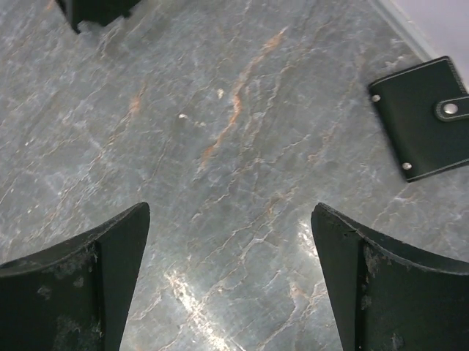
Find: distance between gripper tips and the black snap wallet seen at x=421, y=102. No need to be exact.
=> The gap is 24 cm.
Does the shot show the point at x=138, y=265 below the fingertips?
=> Yes.
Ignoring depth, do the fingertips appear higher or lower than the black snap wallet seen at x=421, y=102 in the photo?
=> The fingertips are lower in the photo.
